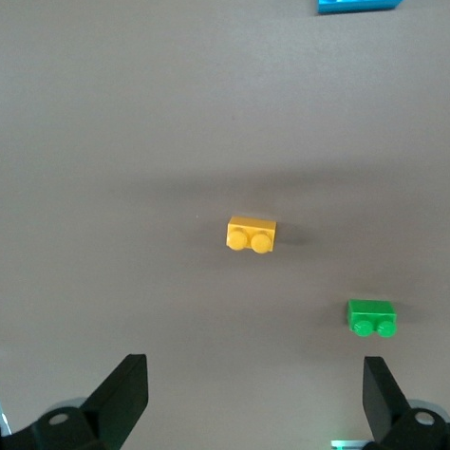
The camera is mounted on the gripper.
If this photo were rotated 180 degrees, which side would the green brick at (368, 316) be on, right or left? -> Left.
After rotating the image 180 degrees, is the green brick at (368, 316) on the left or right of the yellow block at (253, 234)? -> Left.
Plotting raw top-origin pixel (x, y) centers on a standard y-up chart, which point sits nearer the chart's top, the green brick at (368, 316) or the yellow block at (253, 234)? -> The green brick.
